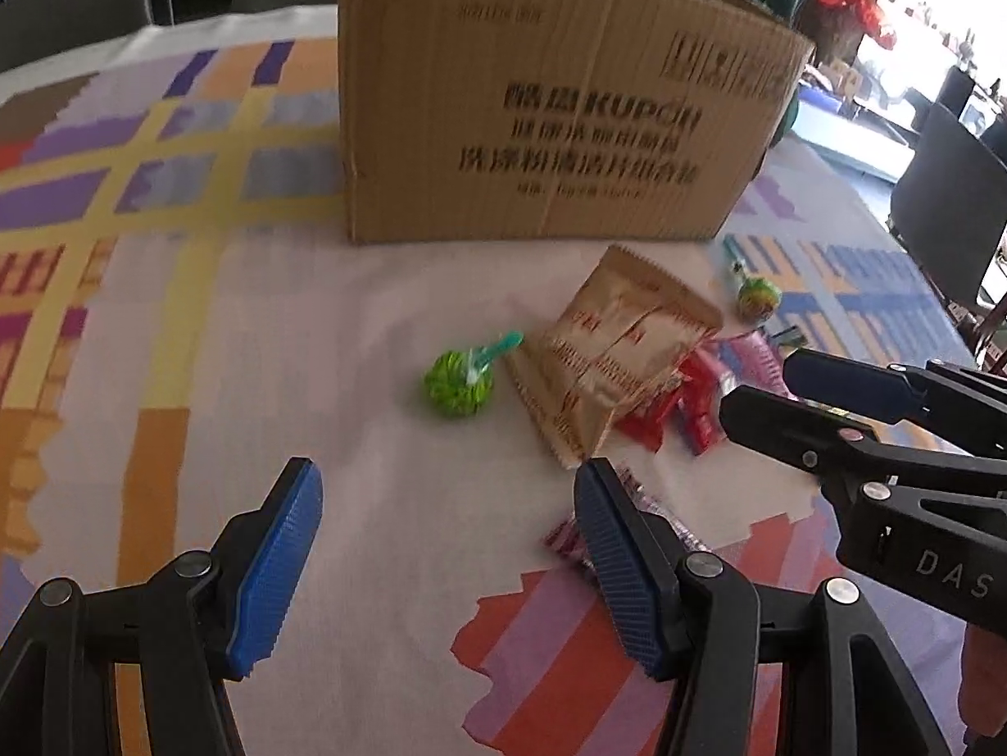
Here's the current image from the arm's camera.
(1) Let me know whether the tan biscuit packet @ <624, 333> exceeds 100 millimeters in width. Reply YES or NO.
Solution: NO.
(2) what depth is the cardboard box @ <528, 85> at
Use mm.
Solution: 187 millimeters.
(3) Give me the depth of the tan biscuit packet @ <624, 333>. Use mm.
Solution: 178 millimeters.
